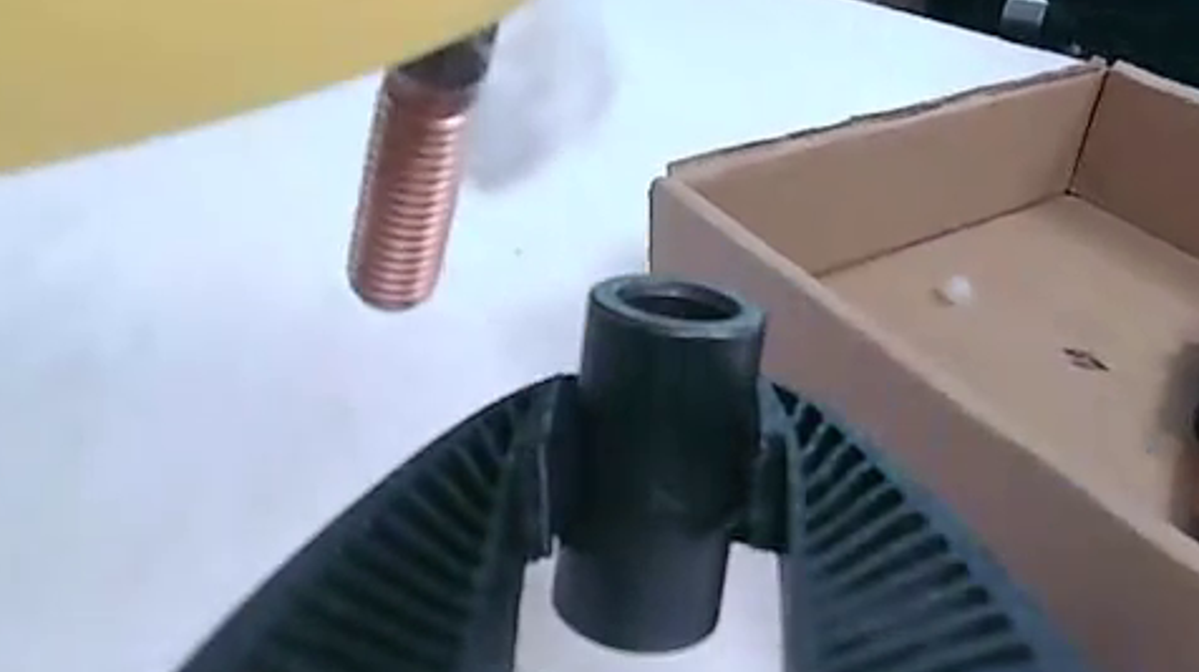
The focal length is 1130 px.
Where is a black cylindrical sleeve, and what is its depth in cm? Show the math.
Position in the image: (671, 484)
Edge pixels: (639, 649), (682, 282)
Apparent size = sqrt((682 - 639)^2 + (649 - 282)^2) = 370 px
Physical size: about 4.0 cm
Depth = focal length * physical size / apparent size = 1130 * 4.0 / 370 = 12.2 cm
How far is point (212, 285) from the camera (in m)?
0.290
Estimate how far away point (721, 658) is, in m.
0.200
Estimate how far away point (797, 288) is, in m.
0.201
